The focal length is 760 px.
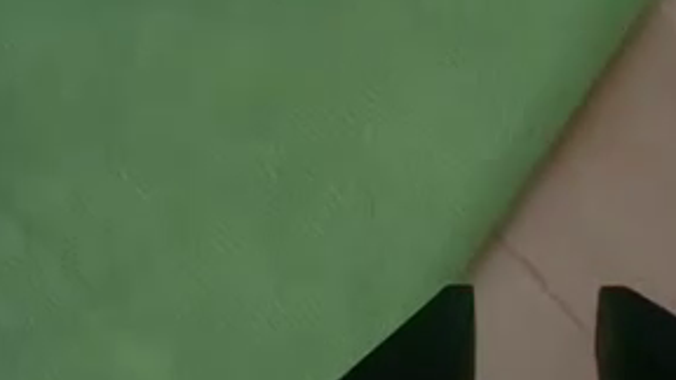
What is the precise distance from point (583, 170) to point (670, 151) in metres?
0.02

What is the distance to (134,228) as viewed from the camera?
217 mm

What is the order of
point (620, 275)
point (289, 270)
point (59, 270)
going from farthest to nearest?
point (59, 270) > point (289, 270) > point (620, 275)

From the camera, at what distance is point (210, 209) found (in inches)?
8.23

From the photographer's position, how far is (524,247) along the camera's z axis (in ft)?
0.57

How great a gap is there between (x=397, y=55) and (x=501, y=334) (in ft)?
0.25

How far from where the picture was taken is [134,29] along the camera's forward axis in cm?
23.1

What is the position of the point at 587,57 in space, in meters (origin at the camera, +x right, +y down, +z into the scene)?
(0.060, -0.032, 0.177)

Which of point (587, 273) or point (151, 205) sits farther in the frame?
point (151, 205)

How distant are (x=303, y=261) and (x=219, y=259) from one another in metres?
0.02

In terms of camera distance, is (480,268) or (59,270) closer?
(480,268)

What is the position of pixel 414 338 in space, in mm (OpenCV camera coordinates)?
(9, 17, 85)

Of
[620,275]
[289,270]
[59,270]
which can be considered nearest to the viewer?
[620,275]

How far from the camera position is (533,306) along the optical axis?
0.558 feet

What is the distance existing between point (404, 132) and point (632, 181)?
0.06m

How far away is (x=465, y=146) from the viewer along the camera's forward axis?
0.18 m

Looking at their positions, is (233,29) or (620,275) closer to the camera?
(620,275)

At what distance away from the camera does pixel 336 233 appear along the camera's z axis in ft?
0.63

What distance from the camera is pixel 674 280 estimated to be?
0.521 ft

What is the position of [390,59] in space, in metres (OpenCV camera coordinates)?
(0.014, -0.034, 0.198)

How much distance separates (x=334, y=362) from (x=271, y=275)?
28mm

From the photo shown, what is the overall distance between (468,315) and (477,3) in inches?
4.64

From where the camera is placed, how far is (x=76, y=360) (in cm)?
21.5
